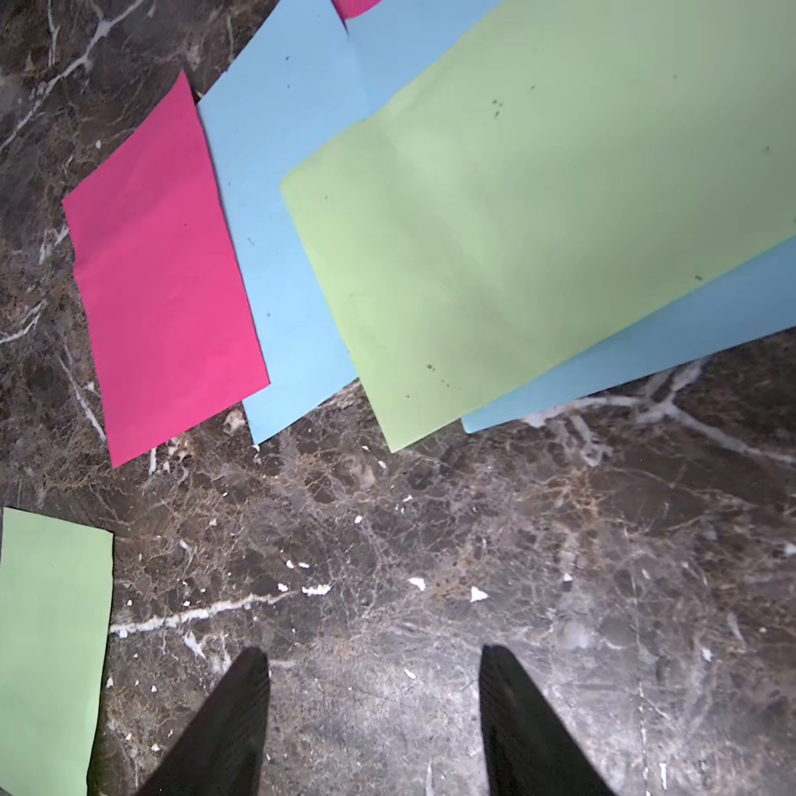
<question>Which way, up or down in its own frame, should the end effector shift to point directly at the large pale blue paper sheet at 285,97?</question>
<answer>up</answer>
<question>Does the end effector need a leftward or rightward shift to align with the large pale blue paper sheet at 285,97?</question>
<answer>left</answer>
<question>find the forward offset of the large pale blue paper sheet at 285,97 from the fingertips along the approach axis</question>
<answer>25 cm</answer>
